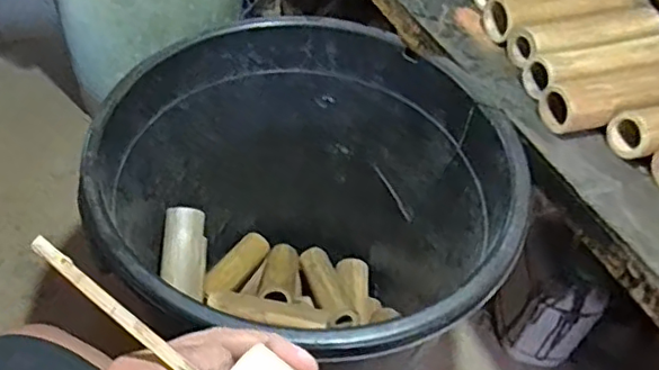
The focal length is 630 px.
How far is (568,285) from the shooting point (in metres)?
1.001

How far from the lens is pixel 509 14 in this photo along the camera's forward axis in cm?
83.4

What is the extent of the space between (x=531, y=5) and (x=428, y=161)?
0.236 metres

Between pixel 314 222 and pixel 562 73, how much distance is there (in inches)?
19.43

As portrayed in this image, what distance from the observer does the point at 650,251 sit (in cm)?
67.7

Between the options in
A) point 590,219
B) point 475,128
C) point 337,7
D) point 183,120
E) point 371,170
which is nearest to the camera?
point 590,219

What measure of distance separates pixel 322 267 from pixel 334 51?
1.287ft

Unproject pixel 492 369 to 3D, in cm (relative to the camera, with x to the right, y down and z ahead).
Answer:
(26.1, 30.3, 114.2)

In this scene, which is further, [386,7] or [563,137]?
[386,7]

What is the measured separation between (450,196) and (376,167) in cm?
14.2

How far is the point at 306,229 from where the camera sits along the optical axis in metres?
1.134

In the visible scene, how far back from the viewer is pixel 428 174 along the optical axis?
91.3 cm

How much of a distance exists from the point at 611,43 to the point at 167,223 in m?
0.624

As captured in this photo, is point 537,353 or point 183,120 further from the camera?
point 537,353

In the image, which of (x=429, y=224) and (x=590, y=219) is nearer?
(x=590, y=219)

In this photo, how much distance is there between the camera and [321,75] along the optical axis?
923 mm

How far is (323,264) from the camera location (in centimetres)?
112.1

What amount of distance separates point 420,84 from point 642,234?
1.011ft

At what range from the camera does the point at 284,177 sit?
1.050 meters

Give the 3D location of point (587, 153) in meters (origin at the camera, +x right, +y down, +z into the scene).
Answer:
(0.277, -0.037, 0.755)

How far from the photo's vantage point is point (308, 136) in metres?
1.000

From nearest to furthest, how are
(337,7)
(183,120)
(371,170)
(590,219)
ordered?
1. (590,219)
2. (183,120)
3. (371,170)
4. (337,7)

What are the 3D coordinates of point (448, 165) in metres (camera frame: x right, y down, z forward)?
(0.151, -0.027, 0.870)
